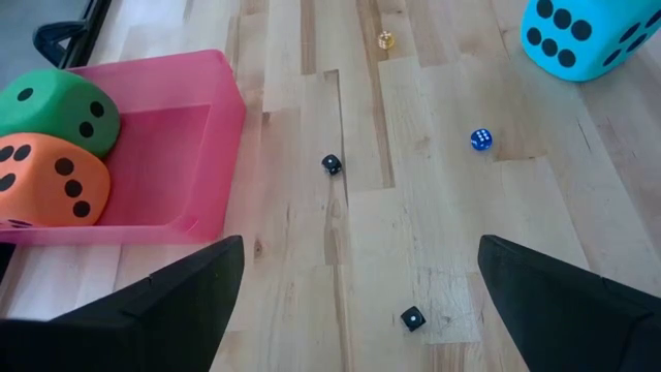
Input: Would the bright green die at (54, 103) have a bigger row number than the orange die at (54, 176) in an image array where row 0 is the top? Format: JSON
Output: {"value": "no"}
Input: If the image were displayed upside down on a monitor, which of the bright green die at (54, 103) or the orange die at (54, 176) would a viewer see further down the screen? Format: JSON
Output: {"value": "the bright green die"}
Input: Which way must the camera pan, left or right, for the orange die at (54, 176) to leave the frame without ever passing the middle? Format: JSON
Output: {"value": "right"}
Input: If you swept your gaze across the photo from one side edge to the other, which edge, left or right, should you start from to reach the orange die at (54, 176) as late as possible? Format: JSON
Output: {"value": "right"}
